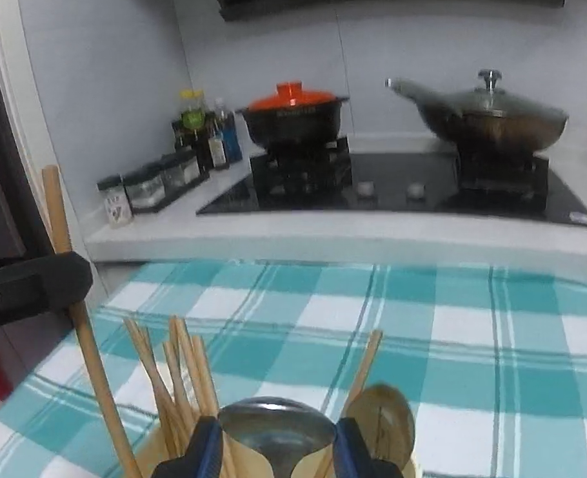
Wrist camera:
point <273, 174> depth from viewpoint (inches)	33.3
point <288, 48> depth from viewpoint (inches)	41.0
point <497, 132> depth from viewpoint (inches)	24.4
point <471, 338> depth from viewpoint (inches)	16.6
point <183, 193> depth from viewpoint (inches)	37.6
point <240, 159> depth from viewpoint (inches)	46.7
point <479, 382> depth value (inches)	14.1
